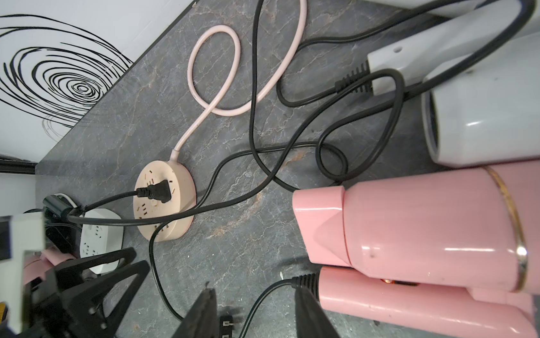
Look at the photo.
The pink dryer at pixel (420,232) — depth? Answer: 129 mm.
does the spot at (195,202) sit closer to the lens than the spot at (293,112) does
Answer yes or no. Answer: No
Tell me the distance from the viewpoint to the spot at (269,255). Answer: Estimated at 239 mm.
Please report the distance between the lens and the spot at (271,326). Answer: Its depth is about 230 mm.
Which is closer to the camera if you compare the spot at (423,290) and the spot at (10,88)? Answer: Looks like the spot at (423,290).
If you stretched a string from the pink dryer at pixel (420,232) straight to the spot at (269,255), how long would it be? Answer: 151 mm or so.
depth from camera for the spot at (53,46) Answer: Depth: 375 mm.
